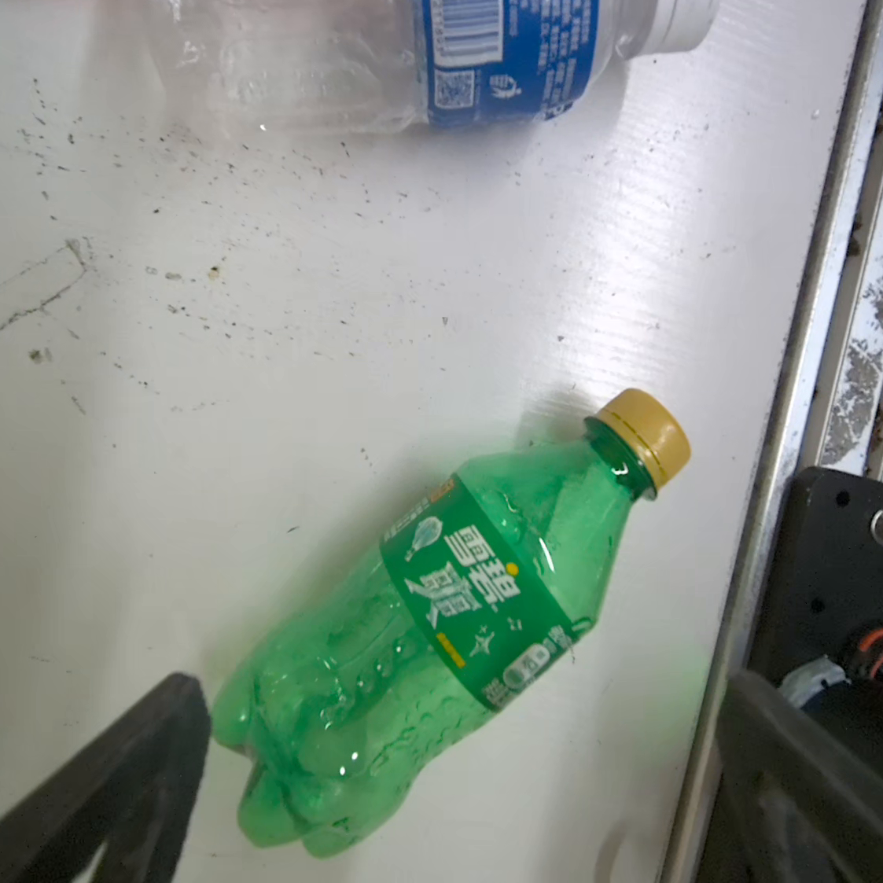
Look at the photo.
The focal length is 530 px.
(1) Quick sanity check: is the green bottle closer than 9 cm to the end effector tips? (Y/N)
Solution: Y.
